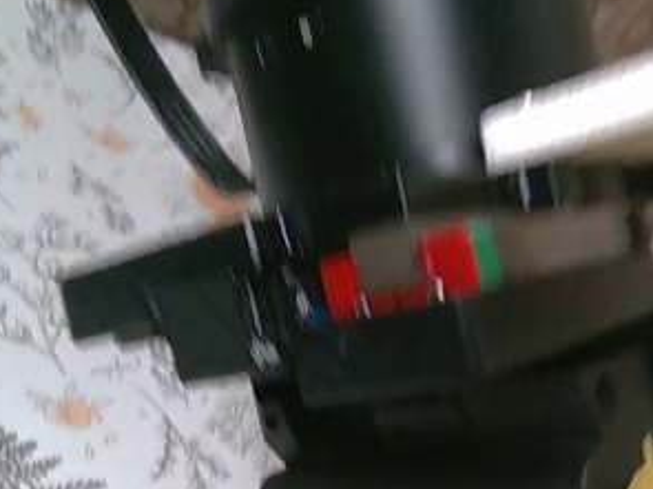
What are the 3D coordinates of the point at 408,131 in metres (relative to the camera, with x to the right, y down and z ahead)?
(0.011, -0.014, 0.112)

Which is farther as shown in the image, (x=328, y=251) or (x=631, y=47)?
(x=631, y=47)

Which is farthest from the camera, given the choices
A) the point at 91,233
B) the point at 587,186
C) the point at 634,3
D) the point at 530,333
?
the point at 634,3

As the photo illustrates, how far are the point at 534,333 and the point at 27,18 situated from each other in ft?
1.81

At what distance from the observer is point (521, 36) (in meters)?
0.12

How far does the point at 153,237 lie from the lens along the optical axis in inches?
19.73

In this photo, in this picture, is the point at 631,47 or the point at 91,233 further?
the point at 631,47

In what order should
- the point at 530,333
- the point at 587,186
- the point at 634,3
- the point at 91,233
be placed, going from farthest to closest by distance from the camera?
the point at 634,3
the point at 91,233
the point at 587,186
the point at 530,333

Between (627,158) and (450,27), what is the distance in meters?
0.03

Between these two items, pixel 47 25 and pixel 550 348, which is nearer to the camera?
pixel 550 348

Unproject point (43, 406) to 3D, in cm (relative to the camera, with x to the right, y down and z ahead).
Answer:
(-12.4, 7.2, 39.6)

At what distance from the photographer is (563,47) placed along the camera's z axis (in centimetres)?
12.0

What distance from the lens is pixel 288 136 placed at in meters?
0.12

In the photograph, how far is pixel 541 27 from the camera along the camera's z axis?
0.386 feet

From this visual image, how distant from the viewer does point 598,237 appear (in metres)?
0.11

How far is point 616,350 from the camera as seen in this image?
113 millimetres

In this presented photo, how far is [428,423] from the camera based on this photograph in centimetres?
12.0

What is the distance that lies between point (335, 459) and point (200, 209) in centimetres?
41.3

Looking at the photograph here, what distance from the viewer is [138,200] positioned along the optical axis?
0.52 metres

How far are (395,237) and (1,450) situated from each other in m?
0.33

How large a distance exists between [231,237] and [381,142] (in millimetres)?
24

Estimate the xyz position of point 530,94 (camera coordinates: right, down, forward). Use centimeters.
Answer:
(2.7, -2.0, 11.4)

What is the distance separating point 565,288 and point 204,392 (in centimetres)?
36.2
